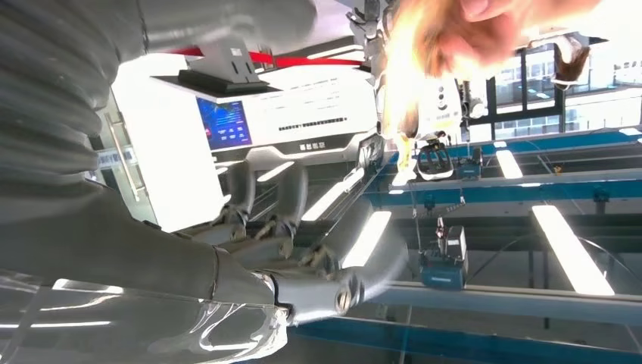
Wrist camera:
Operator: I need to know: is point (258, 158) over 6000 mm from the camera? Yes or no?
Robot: yes
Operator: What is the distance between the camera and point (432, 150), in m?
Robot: 1.966 m
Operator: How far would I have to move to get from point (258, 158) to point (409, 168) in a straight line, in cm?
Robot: 661.5 cm
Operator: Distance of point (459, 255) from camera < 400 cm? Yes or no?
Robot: yes
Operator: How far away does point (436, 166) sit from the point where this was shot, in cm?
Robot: 197.3 cm
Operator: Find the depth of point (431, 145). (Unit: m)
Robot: 1.952 m
